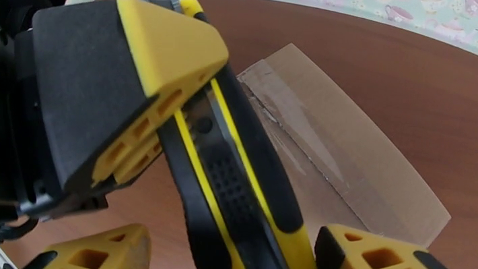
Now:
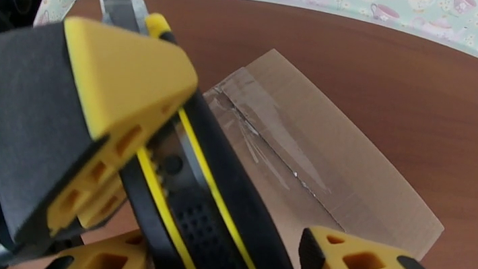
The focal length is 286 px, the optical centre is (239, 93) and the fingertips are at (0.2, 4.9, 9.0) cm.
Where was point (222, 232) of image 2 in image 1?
[245, 183]
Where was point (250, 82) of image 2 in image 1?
[269, 73]
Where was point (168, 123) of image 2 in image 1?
[201, 90]
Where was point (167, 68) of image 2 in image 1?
[202, 40]
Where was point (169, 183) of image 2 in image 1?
[201, 140]
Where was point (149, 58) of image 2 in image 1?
[188, 31]
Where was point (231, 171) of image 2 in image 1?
[254, 131]
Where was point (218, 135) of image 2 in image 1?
[244, 102]
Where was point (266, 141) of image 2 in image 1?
[283, 127]
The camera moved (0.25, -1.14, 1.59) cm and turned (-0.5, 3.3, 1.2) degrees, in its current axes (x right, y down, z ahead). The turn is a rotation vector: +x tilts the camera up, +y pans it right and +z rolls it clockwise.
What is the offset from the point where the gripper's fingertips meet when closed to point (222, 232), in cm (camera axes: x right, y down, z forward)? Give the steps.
Same point in image 1: (245, 183)
Lens distortion: too large to triangulate
Depth by eye ≈ 6.8 cm
Right of the camera ≈ -0.4 cm
Down from the camera ≈ 3.6 cm
From the fingertips = (right, down, depth) - fingertips = (-0.4, 3.6, 6.8) - (0.2, 4.9, 9.0) = (-0.6, -1.3, -2.2) cm
Would the fingertips close on that exact spot? no
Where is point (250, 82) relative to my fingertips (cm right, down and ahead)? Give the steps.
Same point in image 1: (269, 73)
Lens distortion: small
Without the rotation = (269, 73) rotated by (0.5, -3.3, -1.2) degrees = (252, 70)
Shift in y = 70 - 82 = -12 px
Pixels from centre = 70 - 93 = -23 px
Depth = (focal length * move down - pixels from centre * move ahead) / shift = (286 * (-1.14) - (-23) * 1.59) / (-12) = (-326.04 - (-36.57)) / (-12) = -289.47 / (-12) = 24.1 cm
Right of the camera = (x - centre x) * depth / focal length = (250 - 239) * 24.1 / 286 = 0.9 cm
Down from the camera = (y - centre y) * depth / focal length = (82 - 93) * 24.1 / 286 = -0.9 cm
From the fingertips = (right, down, depth) - fingertips = (0.9, -0.9, 24.1) - (0.2, 4.9, 9.0) = (0.7, -5.8, 15.1) cm
Would the fingertips close on that exact spot? no
